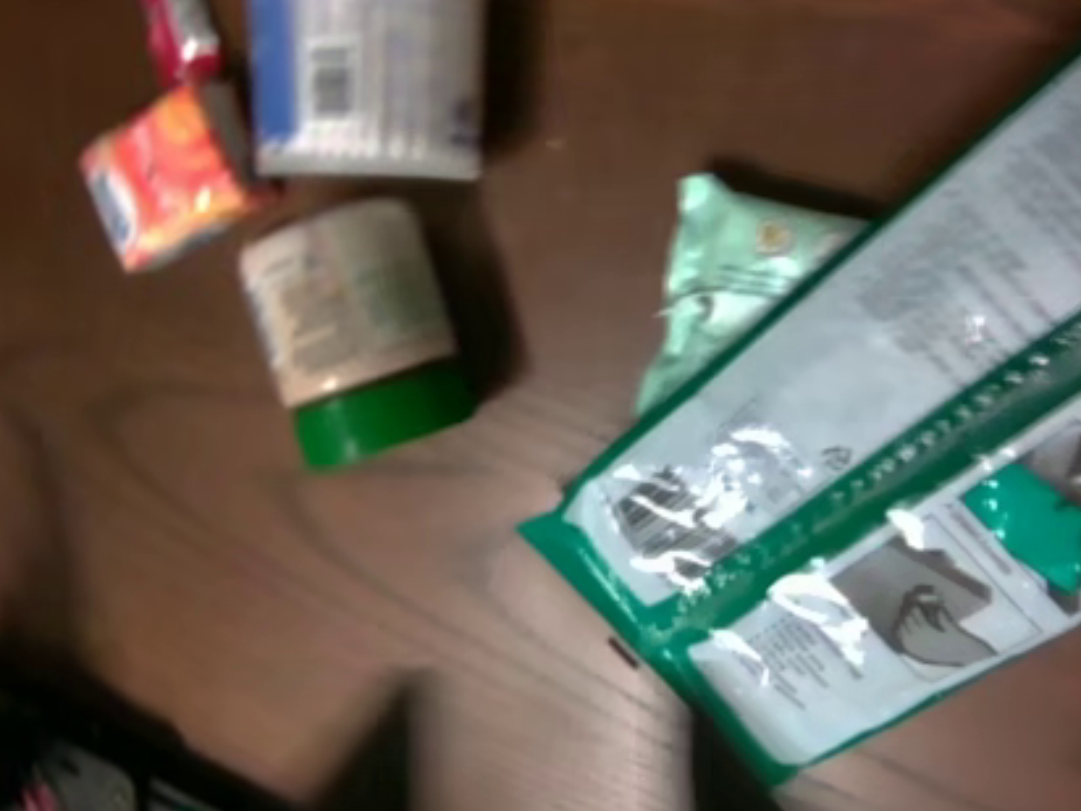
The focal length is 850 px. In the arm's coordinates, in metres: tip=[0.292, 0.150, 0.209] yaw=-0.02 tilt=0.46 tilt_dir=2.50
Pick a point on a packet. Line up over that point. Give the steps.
Packet: pixel (1061, 384)
Spot straight below the gripper: (763, 447)
Offset right in the image ≈ 0.080 m
Offset up in the image ≈ 0.025 m
Image right, in the arm's axes = (cos(yaw), sin(yaw)) = (cos(-0.02), sin(-0.02)) = (1.000, -0.020)
Image up, in the arm's axes = (-sin(yaw), cos(yaw)) = (0.020, 1.000)
Move = offset right × image right + offset up × image up = 0.080 × (1.000, -0.020) + 0.025 × (0.020, 1.000) = (0.081, 0.023) m
New position = tip + move = (0.292, 0.150) + (0.081, 0.023) = (0.373, 0.173) m
Length of the move = √(0.081² + 0.023²) = 0.084 m
Already lined up (within 0.02 m)? 0.084 ≥ 0.02, so no
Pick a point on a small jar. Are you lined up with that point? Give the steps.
Small jar: pixel (339, 274)
Spot straight below the gripper: (763, 447)
Offset right in the image ≈ -0.135 m
Offset up in the image ≈ 0.053 m
Image right, in the arm's axes = (cos(yaw), sin(yaw)) = (cos(-0.02), sin(-0.02)) = (1.000, -0.020)
Image up, in the arm's axes = (-sin(yaw), cos(yaw)) = (0.020, 1.000)
Move = offset right × image right + offset up × image up = -0.135 × (1.000, -0.020) + 0.053 × (0.020, 1.000) = (-0.134, 0.056) m
New position = tip + move = (0.292, 0.150) + (-0.134, 0.056) = (0.158, 0.206) m
Length of the move = √((-0.134)² + 0.056²) = 0.145 m
Lined up (within 0.02 m)? 0.145 ≥ 0.02, so no
